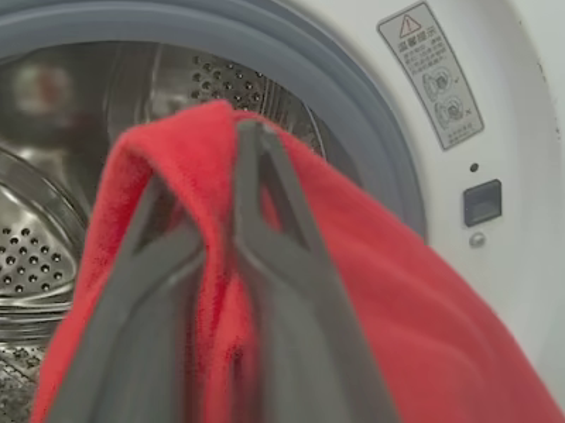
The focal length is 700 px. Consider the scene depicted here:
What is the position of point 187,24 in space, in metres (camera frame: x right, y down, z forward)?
(-0.039, -0.076, 0.276)

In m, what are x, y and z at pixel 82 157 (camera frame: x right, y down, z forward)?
(-0.203, -0.054, 0.697)

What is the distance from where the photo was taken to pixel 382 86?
33.3cm

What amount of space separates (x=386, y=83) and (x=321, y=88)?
0.036 m

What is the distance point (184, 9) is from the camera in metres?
0.275

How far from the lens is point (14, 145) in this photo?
661 millimetres

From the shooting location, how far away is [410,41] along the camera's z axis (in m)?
0.325

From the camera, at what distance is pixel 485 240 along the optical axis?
401 millimetres

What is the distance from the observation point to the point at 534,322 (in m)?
0.423

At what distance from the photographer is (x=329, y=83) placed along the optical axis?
1.033 feet

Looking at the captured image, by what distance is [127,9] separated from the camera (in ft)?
0.869

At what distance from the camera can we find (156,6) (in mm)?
269

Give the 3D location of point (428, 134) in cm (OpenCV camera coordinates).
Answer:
(7.2, -3.9, 35.4)

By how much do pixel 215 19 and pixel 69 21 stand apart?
0.194ft
